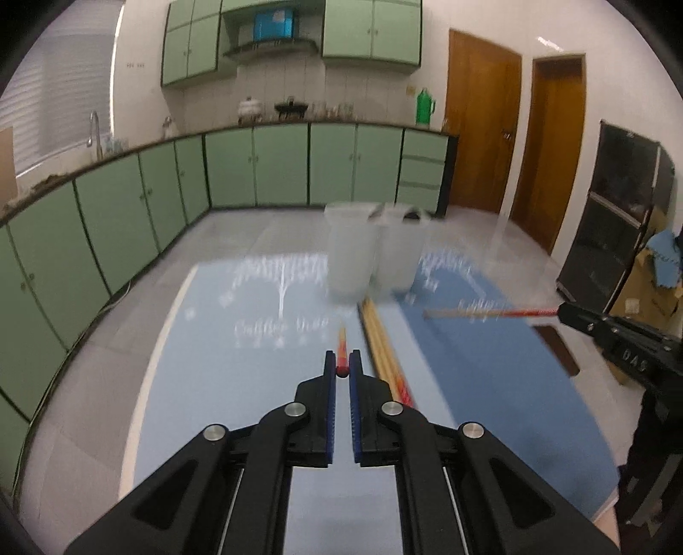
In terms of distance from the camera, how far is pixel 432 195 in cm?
201.9

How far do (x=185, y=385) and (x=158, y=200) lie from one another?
1635 millimetres

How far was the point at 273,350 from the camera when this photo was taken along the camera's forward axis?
31.3 cm

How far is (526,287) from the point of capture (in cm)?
138.8

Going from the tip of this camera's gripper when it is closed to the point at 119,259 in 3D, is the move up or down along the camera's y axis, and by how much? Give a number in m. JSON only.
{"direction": "up", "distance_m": 0.208}

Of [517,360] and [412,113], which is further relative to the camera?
[412,113]

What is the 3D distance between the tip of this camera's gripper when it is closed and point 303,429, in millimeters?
61

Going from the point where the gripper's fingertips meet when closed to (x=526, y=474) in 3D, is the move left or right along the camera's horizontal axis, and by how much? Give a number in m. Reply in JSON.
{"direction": "right", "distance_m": 0.047}

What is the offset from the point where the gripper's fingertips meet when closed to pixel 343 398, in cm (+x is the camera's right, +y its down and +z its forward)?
(0.2, 8.2, 13.5)

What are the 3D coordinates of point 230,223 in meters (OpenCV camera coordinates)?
(-0.889, -0.535, 1.916)

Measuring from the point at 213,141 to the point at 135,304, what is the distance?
1.495 meters

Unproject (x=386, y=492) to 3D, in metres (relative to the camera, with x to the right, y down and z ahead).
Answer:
(0.041, 0.181, 0.181)

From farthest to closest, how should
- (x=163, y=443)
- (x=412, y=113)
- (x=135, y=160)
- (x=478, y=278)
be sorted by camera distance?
(x=412, y=113) → (x=135, y=160) → (x=478, y=278) → (x=163, y=443)

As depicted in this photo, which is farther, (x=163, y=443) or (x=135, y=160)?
(x=135, y=160)

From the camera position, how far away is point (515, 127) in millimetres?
1952

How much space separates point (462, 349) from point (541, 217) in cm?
264.6

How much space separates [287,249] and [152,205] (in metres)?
0.964

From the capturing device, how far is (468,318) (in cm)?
37.5

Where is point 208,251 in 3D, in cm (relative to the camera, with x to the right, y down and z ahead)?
(-87.1, -25.3, 154.1)

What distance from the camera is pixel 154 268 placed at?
1368 millimetres

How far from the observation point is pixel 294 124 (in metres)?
1.715

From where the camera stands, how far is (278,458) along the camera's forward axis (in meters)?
0.054

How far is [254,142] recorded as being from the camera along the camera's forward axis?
5.890 ft

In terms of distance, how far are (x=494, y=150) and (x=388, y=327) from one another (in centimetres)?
285.9

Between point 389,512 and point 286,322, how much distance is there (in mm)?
268

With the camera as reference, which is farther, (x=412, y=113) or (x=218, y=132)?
(x=412, y=113)

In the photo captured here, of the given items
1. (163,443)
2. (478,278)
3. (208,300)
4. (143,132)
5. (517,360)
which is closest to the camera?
(163,443)
